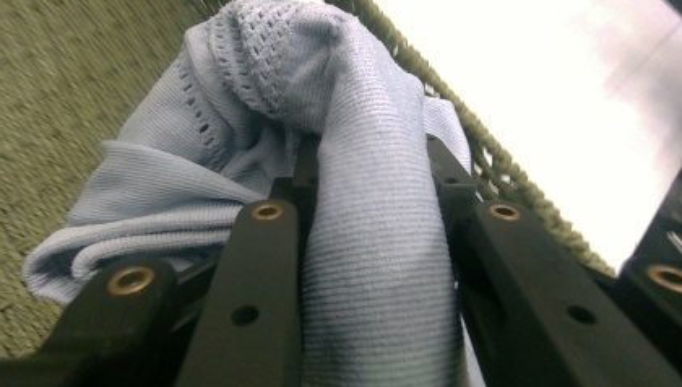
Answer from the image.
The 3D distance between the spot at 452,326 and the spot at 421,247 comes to 1.7 cm.
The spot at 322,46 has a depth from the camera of 10.5 cm.
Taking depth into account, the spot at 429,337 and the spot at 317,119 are 7.0 cm apart.
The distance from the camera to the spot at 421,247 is 7.5 cm.
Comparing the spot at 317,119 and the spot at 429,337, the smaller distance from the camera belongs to the spot at 429,337.
